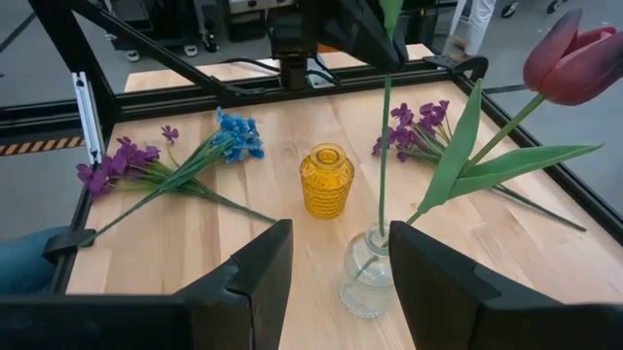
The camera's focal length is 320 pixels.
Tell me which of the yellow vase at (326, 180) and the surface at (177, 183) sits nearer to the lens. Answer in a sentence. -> When the yellow vase at (326, 180) and the surface at (177, 183) are compared by distance to the camera, the closer is the yellow vase at (326, 180).
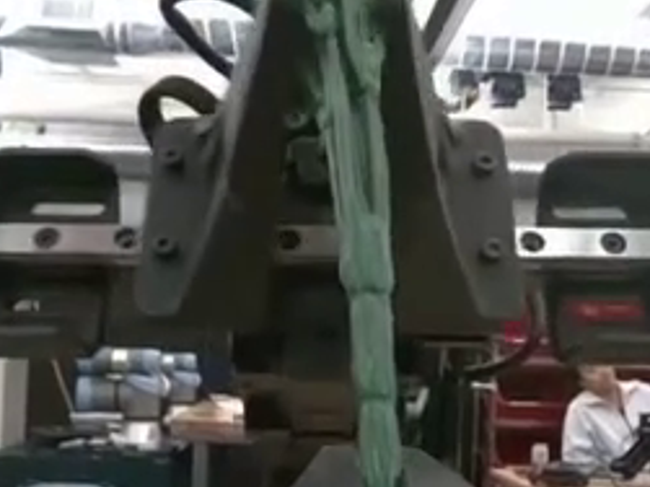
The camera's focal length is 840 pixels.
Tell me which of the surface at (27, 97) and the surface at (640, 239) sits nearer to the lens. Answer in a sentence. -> When the surface at (27, 97) and the surface at (640, 239) are compared by distance to the camera, the closer is the surface at (640, 239).
